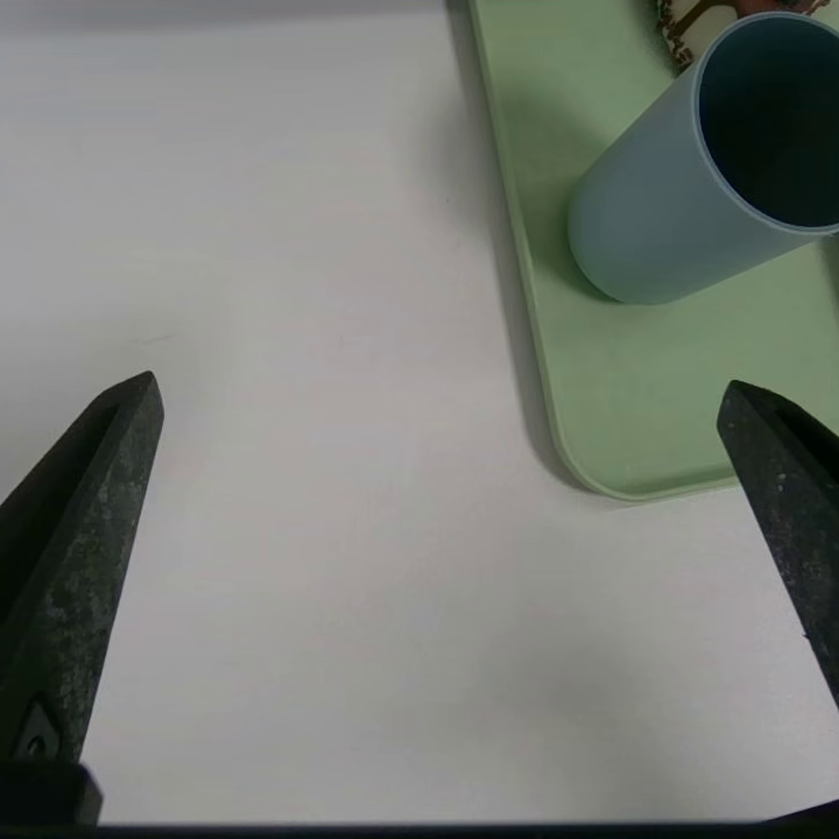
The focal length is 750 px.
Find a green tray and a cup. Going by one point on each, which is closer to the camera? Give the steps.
Green tray: at (642, 362), depth ≈ 32.4 cm
Cup: at (746, 170), depth ≈ 28.8 cm
Depths: 28.8 < 32.4
Answer: cup
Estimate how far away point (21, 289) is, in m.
0.285
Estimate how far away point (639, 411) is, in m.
0.321
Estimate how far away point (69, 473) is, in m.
0.097
